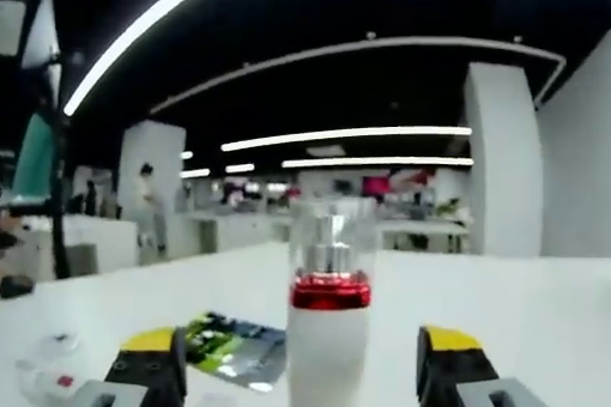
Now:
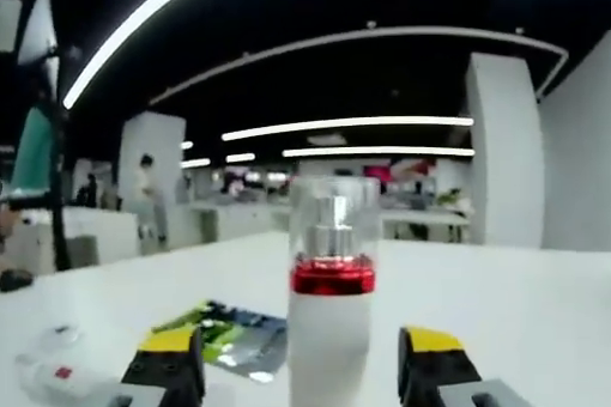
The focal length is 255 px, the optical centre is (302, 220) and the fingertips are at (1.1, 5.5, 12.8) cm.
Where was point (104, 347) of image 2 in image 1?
[103, 356]
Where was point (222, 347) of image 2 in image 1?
[222, 358]
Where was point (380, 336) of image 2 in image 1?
[376, 350]
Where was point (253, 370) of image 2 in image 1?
[253, 380]
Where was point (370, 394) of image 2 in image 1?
[368, 404]
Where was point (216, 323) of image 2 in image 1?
[216, 334]
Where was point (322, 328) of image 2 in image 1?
[320, 341]
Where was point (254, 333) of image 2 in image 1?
[253, 344]
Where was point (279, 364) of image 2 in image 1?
[278, 375]
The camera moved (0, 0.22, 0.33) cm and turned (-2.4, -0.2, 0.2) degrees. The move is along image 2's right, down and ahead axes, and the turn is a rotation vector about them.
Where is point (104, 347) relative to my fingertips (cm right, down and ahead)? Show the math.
Same point in image 1: (103, 356)
Lens distortion: too large to triangulate
Depth by eye ≈ 19.4 cm
Right of the camera ≈ -22.2 cm
Down from the camera ≈ 14.4 cm
Offset = (right, down, depth) - fingertips = (-22.2, 14.4, 19.4) - (1.1, 5.5, 12.8) = (-23.3, 8.9, 6.6) cm
Would the fingertips close on that exact spot? no
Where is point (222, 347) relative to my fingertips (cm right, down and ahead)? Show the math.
Same point in image 1: (222, 358)
Lens distortion: too large to triangulate
Depth by eye ≈ 25.7 cm
Right of the camera ≈ -9.2 cm
Down from the camera ≈ 14.8 cm
Offset = (right, down, depth) - fingertips = (-9.2, 14.8, 25.7) - (1.1, 5.5, 12.8) = (-10.3, 9.3, 12.9) cm
Would the fingertips close on that exact spot? no
